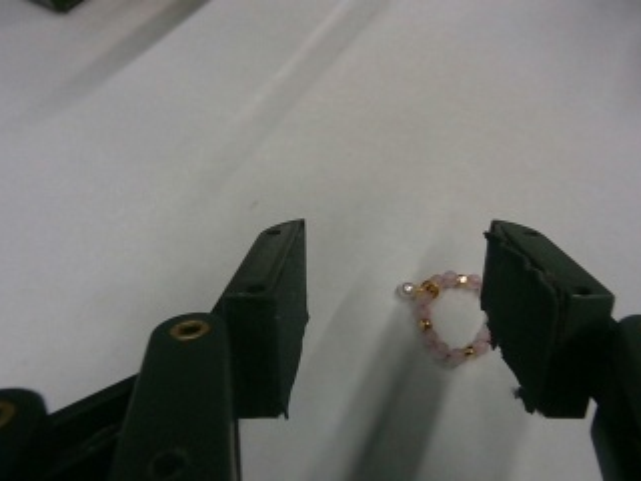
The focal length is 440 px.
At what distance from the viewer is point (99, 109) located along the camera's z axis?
16.6cm

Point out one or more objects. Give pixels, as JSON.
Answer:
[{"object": "bead ring", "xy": [445, 319]}]

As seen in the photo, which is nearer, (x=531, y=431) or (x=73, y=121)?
(x=531, y=431)

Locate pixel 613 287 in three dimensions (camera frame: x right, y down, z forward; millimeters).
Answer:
(92, 15, 129)

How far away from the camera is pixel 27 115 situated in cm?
16.4

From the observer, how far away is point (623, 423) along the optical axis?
5.9 cm

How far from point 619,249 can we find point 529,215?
0.102 ft

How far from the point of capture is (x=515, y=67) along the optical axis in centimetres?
17.9

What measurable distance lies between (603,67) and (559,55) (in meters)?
0.020

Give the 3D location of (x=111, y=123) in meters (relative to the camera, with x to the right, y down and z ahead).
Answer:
(-0.075, -0.042, 0.162)

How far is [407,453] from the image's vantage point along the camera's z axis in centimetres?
10.7

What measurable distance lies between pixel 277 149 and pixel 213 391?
0.366ft

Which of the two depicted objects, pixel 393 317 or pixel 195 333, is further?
pixel 393 317

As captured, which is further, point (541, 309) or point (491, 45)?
point (491, 45)

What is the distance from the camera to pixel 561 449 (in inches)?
4.21

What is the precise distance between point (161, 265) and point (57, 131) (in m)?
0.069

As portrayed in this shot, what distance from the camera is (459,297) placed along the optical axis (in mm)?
128

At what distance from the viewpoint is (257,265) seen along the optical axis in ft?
0.269
